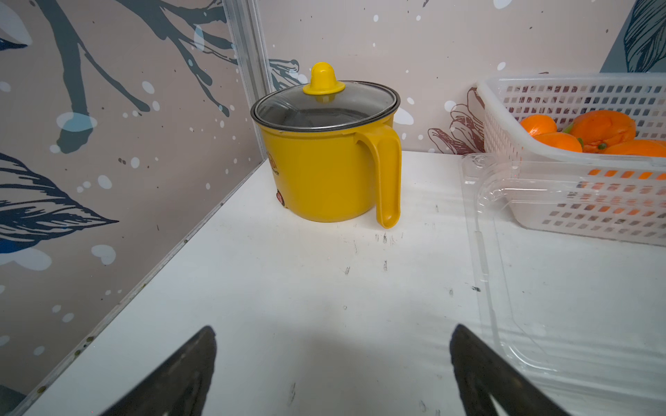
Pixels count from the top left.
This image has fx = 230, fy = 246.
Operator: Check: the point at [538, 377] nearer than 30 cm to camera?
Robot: yes
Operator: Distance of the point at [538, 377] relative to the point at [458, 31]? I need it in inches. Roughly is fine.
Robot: approximately 16 in
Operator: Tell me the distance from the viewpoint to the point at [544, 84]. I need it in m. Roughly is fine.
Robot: approximately 0.35 m
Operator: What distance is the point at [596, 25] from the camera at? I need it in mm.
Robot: approximately 315 mm
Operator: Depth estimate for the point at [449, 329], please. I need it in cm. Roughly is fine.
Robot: approximately 19 cm
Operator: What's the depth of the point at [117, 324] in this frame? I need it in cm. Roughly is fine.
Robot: approximately 22 cm
